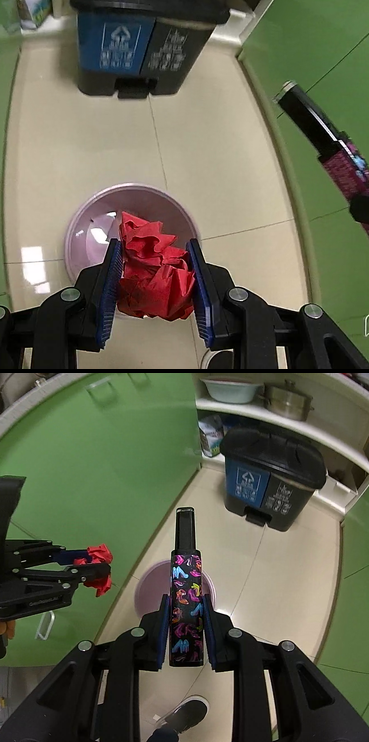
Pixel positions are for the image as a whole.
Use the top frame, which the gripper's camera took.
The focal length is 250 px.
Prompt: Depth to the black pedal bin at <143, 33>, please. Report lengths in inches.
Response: 21.2 inches

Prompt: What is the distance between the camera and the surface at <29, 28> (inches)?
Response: 25.0 inches

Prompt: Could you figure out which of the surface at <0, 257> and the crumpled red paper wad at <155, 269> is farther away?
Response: The surface at <0, 257>

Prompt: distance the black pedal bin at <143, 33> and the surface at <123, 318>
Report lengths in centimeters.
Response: 72.7 centimeters

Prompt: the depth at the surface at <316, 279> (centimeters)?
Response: 75.7 centimeters

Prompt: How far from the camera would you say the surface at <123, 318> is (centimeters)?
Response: 56.1 centimeters

